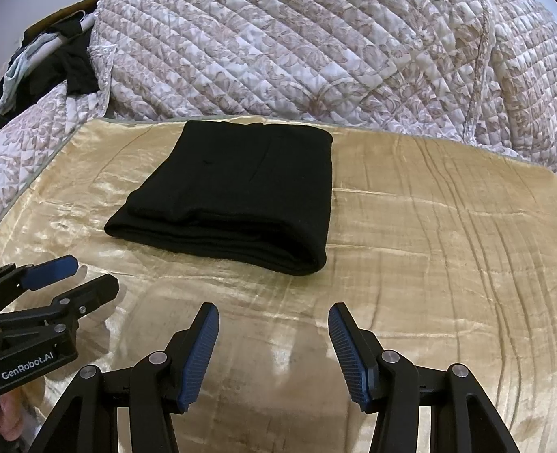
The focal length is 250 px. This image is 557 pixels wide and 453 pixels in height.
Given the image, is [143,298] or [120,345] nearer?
[120,345]

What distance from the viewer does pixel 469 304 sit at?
14.0 cm

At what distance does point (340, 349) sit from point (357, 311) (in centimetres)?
6.3

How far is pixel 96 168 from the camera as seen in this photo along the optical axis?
325mm

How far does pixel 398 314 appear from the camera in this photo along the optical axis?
143 millimetres

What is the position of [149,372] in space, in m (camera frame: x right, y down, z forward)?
(-0.041, 0.046, 0.061)

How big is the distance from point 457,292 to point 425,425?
10.2 cm

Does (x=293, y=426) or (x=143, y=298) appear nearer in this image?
(x=293, y=426)

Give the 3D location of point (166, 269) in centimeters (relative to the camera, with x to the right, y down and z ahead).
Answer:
(-8.8, 3.3, 18.1)

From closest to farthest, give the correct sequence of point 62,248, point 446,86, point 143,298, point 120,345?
point 120,345 < point 143,298 < point 62,248 < point 446,86

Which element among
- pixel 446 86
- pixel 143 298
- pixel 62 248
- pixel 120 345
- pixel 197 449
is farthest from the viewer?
pixel 446 86

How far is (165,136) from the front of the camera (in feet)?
1.256

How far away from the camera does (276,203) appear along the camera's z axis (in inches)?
7.00

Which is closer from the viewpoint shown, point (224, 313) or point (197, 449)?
point (197, 449)

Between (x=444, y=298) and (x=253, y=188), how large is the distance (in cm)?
17.0

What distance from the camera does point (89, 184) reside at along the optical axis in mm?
295

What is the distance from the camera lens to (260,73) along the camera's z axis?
1.241 ft

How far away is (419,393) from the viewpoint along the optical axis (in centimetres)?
5.2

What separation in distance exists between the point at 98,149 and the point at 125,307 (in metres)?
0.378

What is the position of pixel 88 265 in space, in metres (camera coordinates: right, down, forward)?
(-0.189, 0.035, 0.193)

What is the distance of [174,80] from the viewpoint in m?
0.404

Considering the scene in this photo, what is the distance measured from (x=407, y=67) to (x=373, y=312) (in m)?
0.386

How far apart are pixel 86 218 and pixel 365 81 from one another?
0.455 meters
